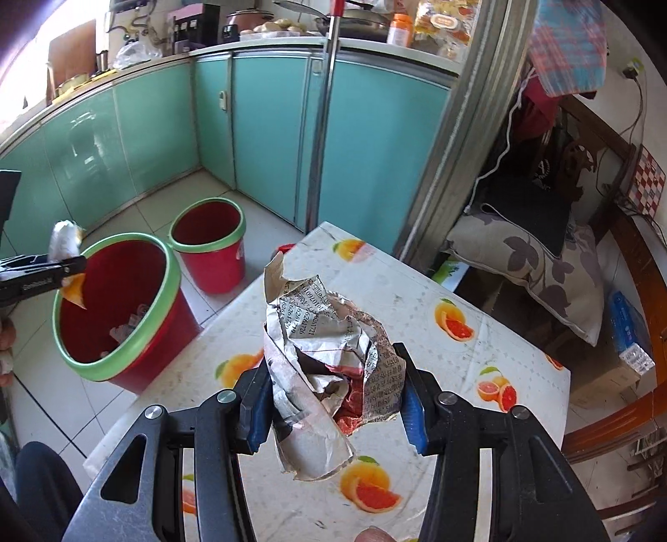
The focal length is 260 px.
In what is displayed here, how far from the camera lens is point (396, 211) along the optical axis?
68.6 cm

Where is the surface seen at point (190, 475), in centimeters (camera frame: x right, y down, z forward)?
(-14.8, 20.0, 17.6)

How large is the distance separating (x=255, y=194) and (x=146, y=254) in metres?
0.823

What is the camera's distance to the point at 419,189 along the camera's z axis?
1.220 feet

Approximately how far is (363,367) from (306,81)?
799 millimetres

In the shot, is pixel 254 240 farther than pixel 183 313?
Yes

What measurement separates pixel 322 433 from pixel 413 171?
0.633m

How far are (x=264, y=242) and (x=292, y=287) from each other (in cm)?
95.3

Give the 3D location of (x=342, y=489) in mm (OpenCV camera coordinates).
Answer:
(9, 209, 196)

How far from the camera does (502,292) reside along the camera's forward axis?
0.577 meters

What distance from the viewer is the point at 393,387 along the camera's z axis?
3.40 inches

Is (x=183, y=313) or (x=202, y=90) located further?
(x=202, y=90)

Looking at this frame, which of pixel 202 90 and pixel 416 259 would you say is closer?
pixel 416 259

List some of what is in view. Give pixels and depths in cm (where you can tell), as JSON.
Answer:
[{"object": "crumpled newspaper wad", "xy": [321, 333], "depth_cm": 9.0}, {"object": "big bin", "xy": [166, 267], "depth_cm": 28.9}, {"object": "bag", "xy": [64, 237]}, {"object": "fruit-print table", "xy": [417, 300], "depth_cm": 35.5}, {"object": "leaf-print cushion", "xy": [542, 258], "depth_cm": 44.9}]

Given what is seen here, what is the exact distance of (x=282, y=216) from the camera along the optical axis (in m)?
1.048

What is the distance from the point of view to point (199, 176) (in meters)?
1.285

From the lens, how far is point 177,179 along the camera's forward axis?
124.4cm

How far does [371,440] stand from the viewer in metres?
0.234
